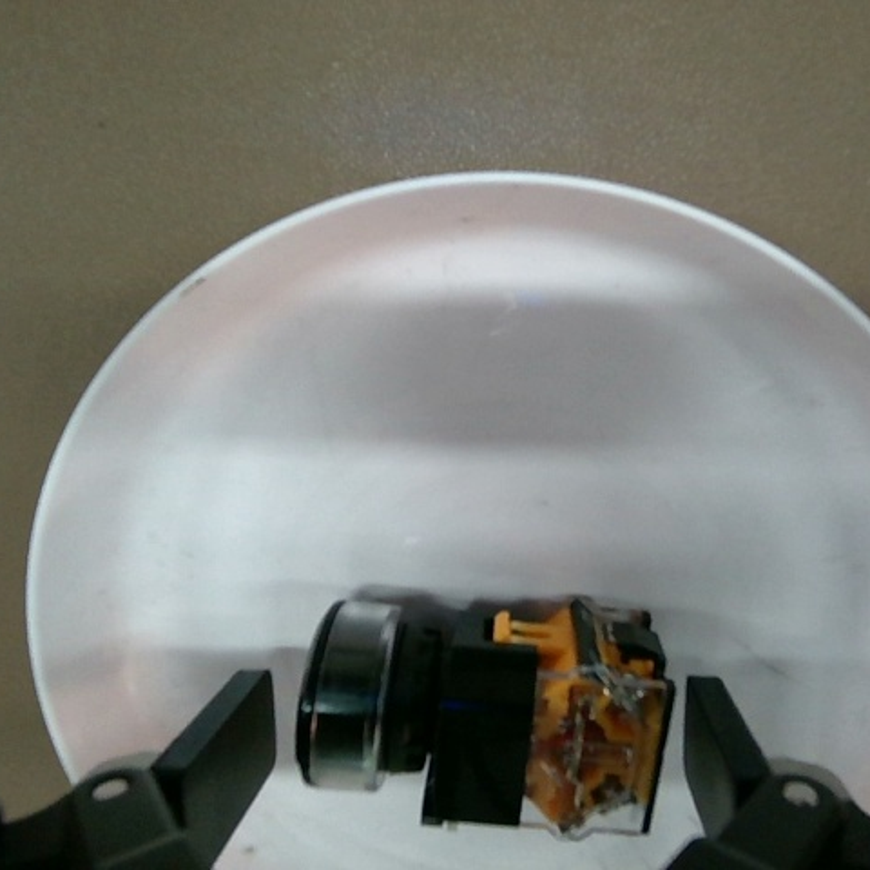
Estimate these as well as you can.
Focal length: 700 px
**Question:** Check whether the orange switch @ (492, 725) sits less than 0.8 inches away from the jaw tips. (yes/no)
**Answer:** no

